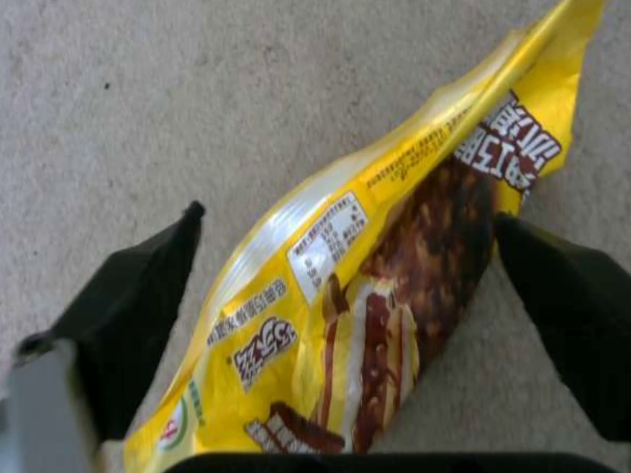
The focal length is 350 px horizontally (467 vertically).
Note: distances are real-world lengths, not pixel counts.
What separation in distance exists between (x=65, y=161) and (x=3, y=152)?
4.2cm

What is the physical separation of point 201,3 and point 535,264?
186mm

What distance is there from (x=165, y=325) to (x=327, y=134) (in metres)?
0.098

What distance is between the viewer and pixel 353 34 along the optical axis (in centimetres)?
17.2

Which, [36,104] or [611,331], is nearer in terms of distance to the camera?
[611,331]

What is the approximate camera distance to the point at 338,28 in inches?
6.85

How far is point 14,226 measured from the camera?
0.190 metres

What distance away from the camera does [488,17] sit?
0.159 meters

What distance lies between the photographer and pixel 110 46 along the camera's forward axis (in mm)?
198

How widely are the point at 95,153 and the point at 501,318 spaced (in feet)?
0.673

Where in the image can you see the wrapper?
(352,295)

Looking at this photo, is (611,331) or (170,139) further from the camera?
(170,139)

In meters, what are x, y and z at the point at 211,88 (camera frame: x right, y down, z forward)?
(-0.053, -0.057, 0.182)

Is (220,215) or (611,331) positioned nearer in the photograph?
(611,331)

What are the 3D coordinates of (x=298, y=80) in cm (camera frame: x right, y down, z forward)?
(-0.8, -5.8, 17.3)

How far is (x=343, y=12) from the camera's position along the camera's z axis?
175mm

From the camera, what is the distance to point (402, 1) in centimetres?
16.9

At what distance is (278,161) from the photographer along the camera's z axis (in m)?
0.168
